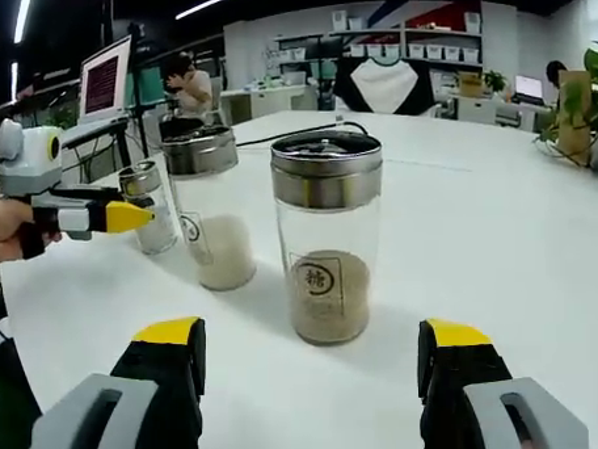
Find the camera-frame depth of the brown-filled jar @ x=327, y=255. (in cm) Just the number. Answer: 12.9
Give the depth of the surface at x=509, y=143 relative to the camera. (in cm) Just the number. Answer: 57.8
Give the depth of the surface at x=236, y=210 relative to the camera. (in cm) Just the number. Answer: 19.9
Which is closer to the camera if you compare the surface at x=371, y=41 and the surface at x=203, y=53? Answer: surface at x=371, y=41
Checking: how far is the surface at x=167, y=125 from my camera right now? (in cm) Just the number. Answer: 210.7
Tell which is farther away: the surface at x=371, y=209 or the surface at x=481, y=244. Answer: surface at x=481, y=244
